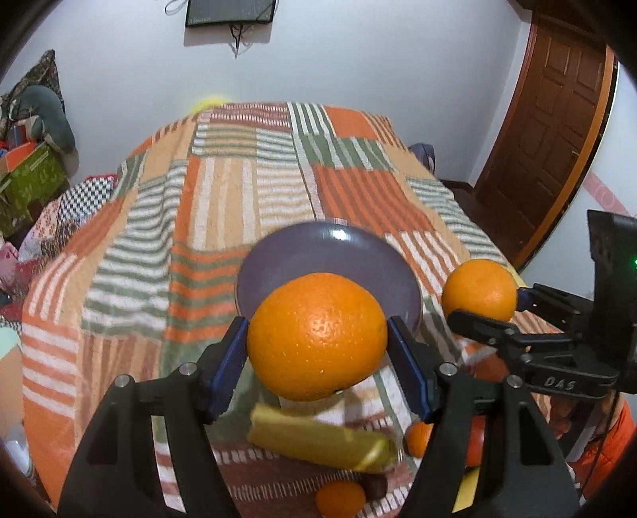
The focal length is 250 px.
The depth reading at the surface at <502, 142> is 145.4 centimeters.
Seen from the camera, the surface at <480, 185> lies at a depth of 179.6 centimeters.
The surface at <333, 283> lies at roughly 11.3 centimeters from the camera.
